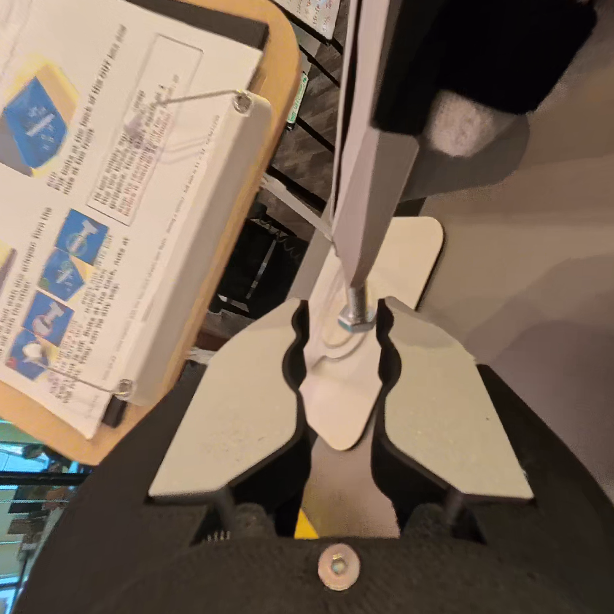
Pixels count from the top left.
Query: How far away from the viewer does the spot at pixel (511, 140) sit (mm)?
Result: 105 mm.
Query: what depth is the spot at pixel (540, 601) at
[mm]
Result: 40 mm.
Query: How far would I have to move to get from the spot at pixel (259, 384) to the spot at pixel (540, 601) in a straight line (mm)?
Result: 66 mm.
